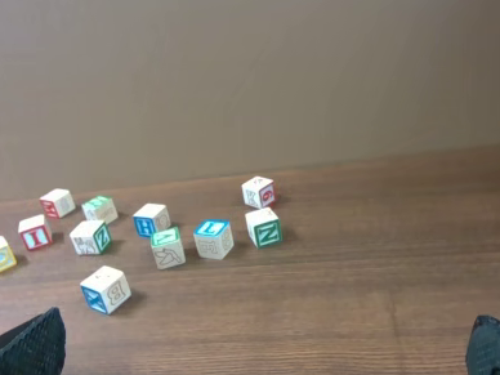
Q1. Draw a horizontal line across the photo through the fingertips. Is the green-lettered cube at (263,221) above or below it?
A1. above

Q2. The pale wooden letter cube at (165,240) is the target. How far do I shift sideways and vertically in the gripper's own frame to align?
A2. 109 mm left / 170 mm down

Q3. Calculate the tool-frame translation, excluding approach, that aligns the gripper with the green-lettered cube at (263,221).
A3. 6 mm left / 155 mm down

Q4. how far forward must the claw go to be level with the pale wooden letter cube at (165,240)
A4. 305 mm

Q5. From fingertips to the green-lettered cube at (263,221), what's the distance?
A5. 356 mm

